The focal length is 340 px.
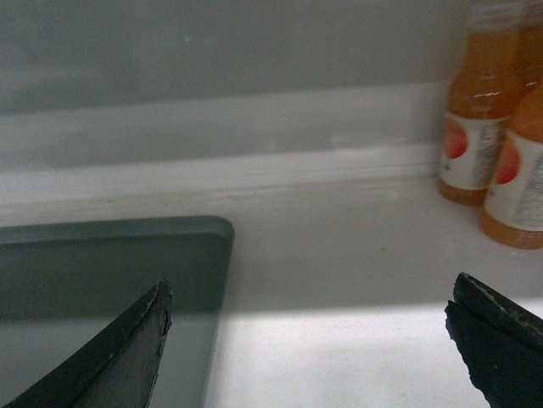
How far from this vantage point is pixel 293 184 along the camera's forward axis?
1.495 feet

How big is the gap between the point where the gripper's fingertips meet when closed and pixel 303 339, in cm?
17.8

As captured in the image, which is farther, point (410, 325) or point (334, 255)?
point (334, 255)

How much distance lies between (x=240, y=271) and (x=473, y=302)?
260mm

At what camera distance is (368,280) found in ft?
1.013

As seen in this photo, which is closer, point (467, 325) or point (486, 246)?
point (467, 325)

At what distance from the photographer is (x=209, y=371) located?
244 mm

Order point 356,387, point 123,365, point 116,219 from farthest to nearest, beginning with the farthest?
point 116,219 → point 356,387 → point 123,365

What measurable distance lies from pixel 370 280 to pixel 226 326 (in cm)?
13.3

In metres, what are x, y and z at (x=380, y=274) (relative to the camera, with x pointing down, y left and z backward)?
(0.059, -0.096, -0.315)

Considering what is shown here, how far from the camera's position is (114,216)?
43.0 centimetres

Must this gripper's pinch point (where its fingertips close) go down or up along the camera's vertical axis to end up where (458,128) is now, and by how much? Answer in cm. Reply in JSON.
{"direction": "up", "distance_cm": 10.6}

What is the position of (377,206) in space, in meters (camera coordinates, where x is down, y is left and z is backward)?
(-0.005, -0.118, -0.402)

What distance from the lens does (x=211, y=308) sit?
289 millimetres

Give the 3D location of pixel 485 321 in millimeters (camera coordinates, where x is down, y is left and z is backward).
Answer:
(28, -52, -84)

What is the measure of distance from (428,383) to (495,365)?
0.171 m

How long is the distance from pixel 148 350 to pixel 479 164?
37.1 centimetres

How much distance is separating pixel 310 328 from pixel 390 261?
111mm

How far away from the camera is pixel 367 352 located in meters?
0.248

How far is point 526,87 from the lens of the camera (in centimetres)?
30.7

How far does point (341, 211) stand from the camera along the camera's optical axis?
401mm

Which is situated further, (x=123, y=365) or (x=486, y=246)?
(x=486, y=246)

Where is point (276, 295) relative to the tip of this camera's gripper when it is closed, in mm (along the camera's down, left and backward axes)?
(52, 10, -201)

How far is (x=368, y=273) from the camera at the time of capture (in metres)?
0.317

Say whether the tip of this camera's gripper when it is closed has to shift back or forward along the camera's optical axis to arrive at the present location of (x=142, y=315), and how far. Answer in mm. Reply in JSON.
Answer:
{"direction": "back", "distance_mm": 20}

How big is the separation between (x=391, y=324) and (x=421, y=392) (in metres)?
0.054

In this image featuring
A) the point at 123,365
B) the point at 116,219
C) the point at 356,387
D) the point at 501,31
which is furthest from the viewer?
the point at 116,219
